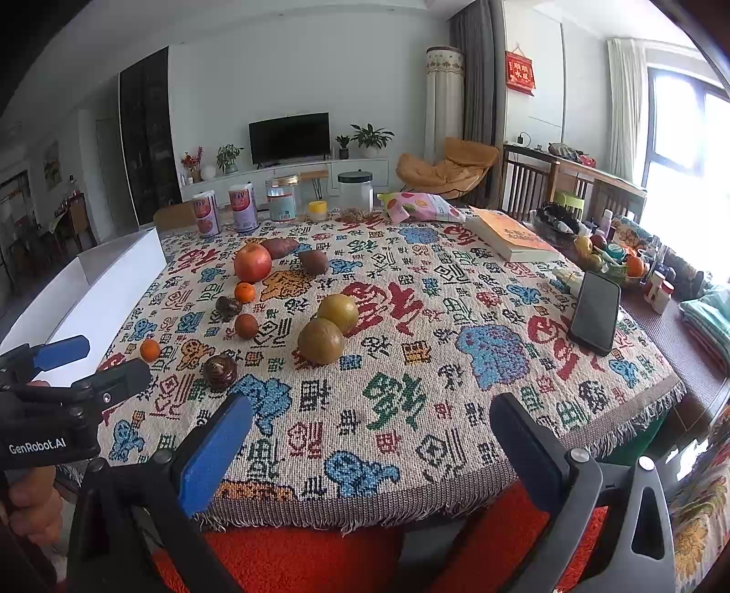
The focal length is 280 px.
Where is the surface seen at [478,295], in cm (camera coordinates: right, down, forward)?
(16.3, -2.7, 39.8)

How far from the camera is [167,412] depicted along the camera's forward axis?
23.6cm

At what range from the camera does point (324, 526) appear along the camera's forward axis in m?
0.180

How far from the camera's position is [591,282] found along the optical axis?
355mm

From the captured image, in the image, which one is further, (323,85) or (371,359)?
(323,85)

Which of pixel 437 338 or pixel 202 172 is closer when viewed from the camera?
pixel 437 338

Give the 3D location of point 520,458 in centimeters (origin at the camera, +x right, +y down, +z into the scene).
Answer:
(5.2, 5.0, 7.7)

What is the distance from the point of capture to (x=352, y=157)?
2655 millimetres

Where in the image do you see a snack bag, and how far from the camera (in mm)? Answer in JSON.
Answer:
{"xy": [420, 205], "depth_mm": 629}

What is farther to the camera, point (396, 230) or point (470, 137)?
point (470, 137)

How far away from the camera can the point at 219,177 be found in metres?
2.499

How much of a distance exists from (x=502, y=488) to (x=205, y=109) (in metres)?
3.594

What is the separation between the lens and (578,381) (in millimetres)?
257

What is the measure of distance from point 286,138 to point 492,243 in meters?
2.782

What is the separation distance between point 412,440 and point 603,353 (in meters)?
0.293

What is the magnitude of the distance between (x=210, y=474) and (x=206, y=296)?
0.418 meters

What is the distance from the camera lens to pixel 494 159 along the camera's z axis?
6.263ft

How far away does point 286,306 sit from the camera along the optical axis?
1.267ft
